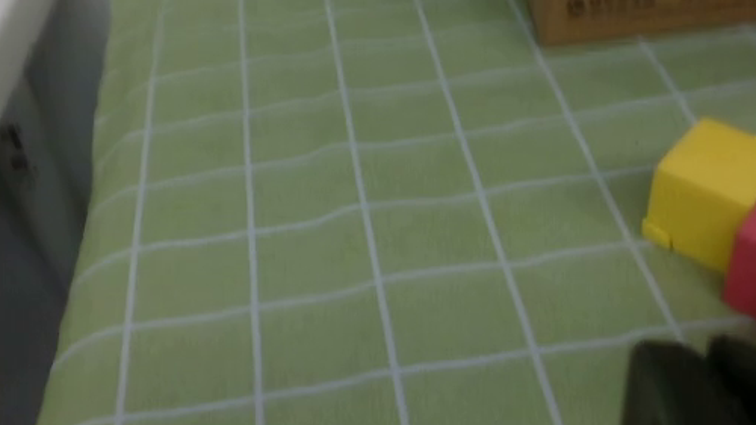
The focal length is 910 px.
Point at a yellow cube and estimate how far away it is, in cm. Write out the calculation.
Pixel: (717, 171)
Endpoints: (681, 251), (740, 132)
Span in the image = √((740 - 681)² + (251 - 132)²) = 133 px
Real span ≈ 4.8 cm
Depth = focal length × real span / span in the image = 910 × 4.8 / 133 = 32.8 cm
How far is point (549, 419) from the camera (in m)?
0.298
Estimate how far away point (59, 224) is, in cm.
75.0
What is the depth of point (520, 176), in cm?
38.6
